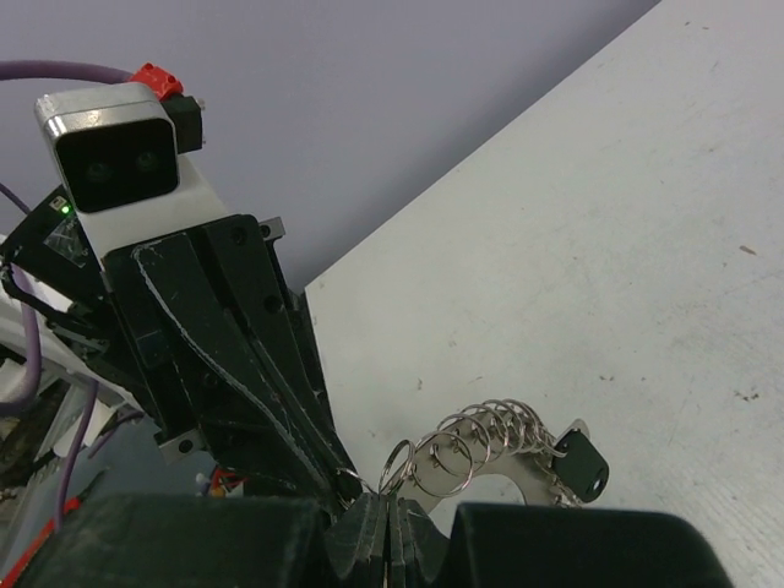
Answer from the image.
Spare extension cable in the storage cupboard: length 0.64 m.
Would you say the dark-headed key at (583, 468) is wider than 0.06 m? (yes/no)
no
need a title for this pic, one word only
Robotics
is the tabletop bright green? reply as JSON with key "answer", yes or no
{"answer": "no"}
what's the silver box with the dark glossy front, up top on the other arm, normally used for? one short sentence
It's a camera, normally used to capture images for the robot.
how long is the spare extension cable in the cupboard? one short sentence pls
The spare extension cable is 0.64 m long.
